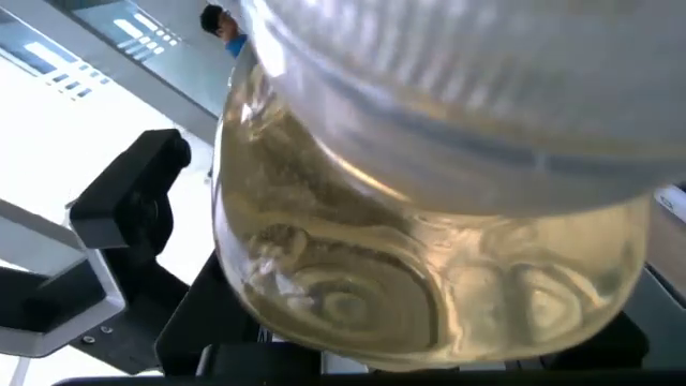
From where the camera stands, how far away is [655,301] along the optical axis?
3.303 ft
